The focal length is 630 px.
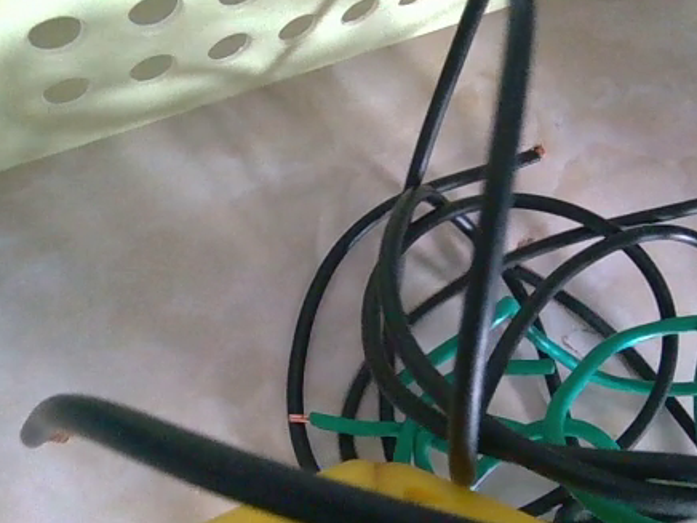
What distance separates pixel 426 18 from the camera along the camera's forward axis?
0.149 m

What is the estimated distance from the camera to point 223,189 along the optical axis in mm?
134

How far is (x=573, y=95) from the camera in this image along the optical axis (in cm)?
17.1

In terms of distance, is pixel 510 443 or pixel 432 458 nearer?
pixel 510 443

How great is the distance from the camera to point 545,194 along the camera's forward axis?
0.158 meters

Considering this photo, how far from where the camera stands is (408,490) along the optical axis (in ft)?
0.266

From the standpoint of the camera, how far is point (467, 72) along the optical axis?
16.3 centimetres

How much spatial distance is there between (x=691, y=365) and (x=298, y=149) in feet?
0.360

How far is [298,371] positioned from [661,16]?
0.161m

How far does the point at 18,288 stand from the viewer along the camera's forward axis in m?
0.117

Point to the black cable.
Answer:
[496, 197]

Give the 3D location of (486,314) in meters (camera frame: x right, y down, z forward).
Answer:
(0.016, 0.006, 0.074)

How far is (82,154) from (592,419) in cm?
12.4

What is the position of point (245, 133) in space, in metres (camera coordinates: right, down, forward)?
(-0.023, -0.028, 0.140)

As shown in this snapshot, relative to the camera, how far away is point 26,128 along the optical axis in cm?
10.8

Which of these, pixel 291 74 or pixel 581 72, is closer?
pixel 291 74

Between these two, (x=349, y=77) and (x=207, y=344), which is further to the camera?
(x=349, y=77)
